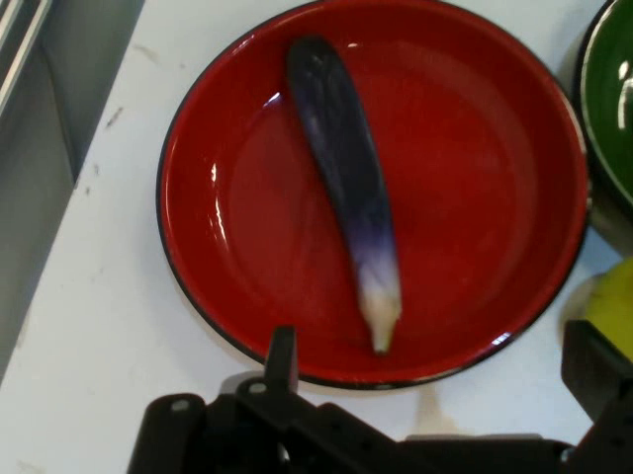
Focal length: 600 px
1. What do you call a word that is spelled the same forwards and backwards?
A palindrome
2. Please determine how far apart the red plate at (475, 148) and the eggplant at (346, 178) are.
~9.0 centimeters.
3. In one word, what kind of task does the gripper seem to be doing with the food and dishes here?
Sorting
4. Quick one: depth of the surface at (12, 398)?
~36.3 centimeters.
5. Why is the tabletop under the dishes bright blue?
It isn't blue; it's white.
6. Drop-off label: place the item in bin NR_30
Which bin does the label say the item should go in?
Bin NR_30
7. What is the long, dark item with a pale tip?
An eggplant
